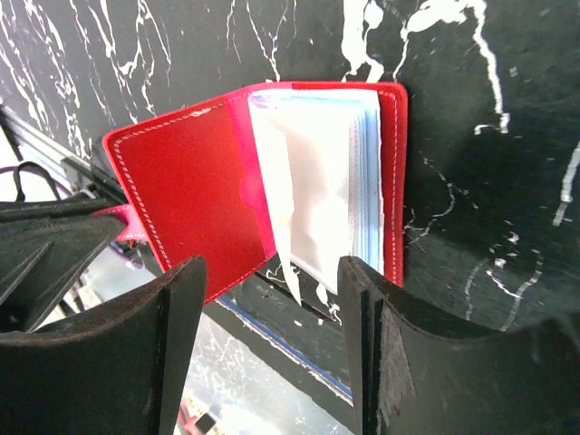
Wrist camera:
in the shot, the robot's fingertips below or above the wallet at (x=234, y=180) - below
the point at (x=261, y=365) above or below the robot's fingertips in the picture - below
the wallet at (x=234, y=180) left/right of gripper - left
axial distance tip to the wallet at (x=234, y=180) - 5.4 cm
